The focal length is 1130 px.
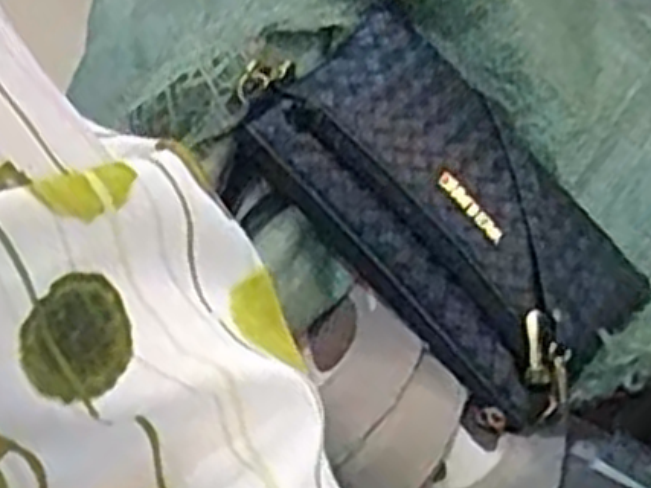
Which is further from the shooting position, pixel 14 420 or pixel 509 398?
pixel 509 398

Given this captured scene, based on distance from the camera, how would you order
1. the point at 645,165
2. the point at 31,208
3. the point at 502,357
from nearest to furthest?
the point at 31,208 → the point at 502,357 → the point at 645,165

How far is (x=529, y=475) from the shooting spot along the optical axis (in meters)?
0.584

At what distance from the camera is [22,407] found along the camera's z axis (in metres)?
0.218

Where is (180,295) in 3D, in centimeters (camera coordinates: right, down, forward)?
(-3.1, 1.1, 24.1)

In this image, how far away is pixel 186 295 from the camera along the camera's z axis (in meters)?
0.242

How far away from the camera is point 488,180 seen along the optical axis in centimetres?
57.9

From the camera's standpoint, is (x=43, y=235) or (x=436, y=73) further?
(x=436, y=73)

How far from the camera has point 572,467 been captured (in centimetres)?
62.4

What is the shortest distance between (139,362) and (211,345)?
19 millimetres

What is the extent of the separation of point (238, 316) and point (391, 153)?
326 millimetres

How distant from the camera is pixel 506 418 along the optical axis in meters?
0.577

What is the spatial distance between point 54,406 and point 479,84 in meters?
0.441

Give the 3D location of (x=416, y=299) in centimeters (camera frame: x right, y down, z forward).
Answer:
(4.7, 2.9, 58.4)

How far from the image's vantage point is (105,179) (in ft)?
0.730

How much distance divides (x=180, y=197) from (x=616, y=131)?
17.54 inches

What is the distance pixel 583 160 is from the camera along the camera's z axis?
630 mm

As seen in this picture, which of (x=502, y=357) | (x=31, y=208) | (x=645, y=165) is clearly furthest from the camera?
(x=645, y=165)

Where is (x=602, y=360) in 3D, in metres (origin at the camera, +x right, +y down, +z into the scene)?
(0.138, 0.058, 0.572)

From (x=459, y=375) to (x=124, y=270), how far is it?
375mm

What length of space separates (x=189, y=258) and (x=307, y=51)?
0.361 metres

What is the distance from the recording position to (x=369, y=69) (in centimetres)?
58.5
